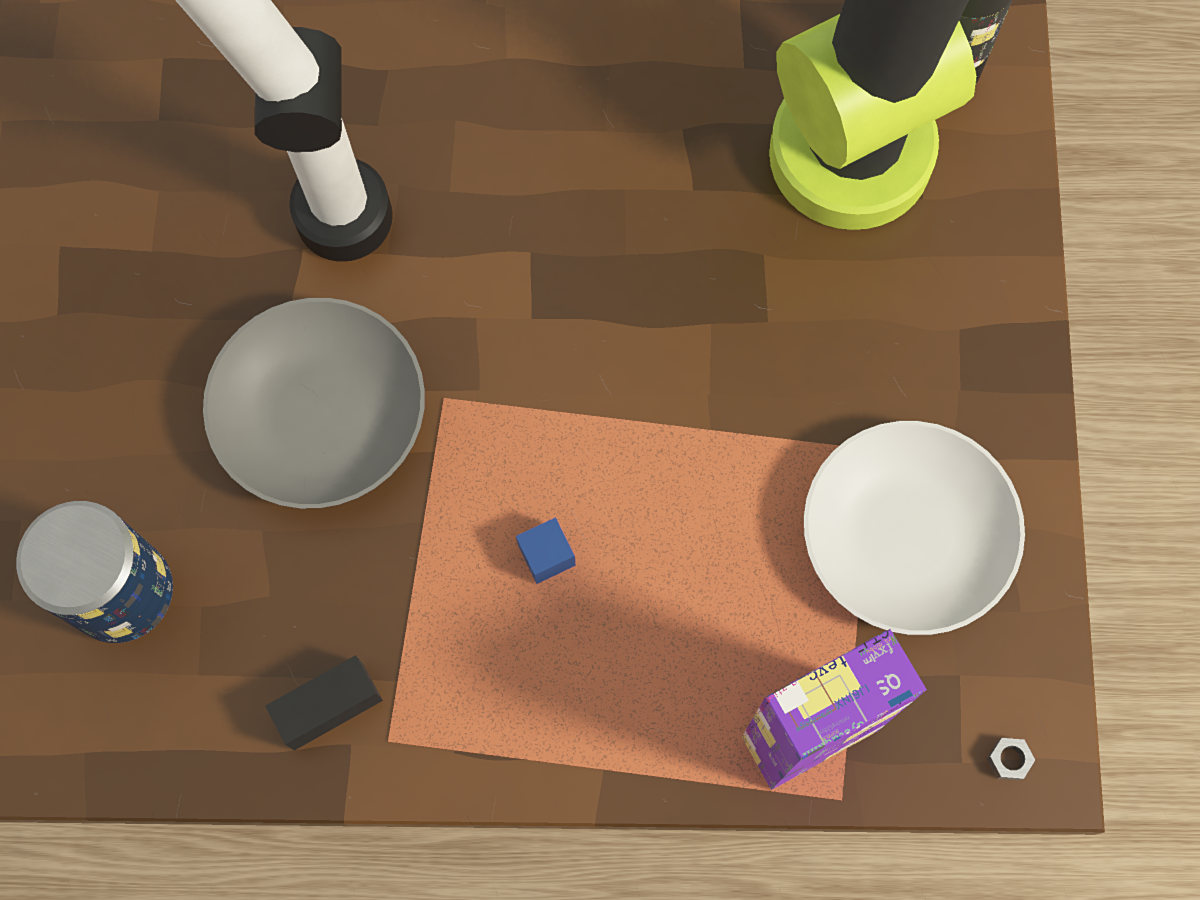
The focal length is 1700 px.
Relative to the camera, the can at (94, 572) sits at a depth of 1072 millimetres.
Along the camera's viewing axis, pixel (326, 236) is 1217 millimetres out.
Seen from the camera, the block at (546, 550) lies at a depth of 1154 millimetres.
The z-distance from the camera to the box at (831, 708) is 965 millimetres.
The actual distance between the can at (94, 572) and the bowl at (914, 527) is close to 549 millimetres.
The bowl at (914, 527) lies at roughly 1184 millimetres from the camera.
